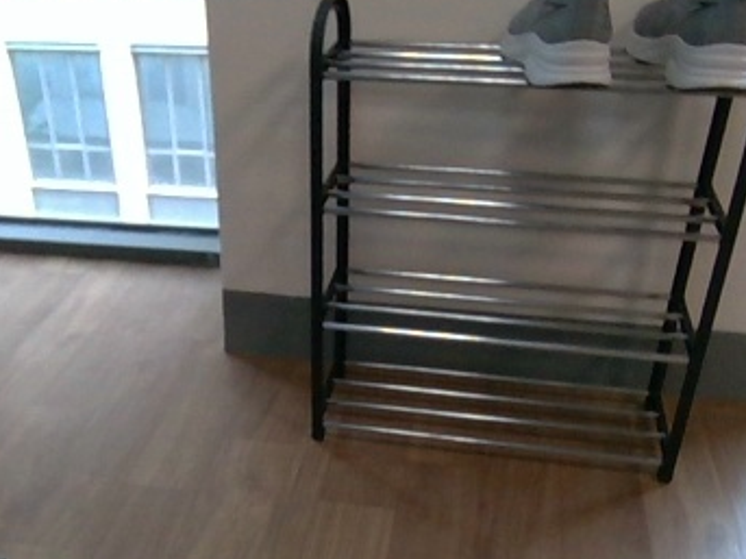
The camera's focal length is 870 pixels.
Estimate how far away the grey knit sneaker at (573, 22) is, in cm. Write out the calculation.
Physical size ≈ 10.3 cm
Edges: (510, 22), (610, 22)
Size in pixels = 610 - 510 = 100 px
Distance from the camera = focal length × physical size / size in pixels = 870 × 10.3 / 100 = 89.6 cm
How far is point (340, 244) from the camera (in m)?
1.185
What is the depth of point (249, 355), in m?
1.299
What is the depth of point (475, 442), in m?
1.081
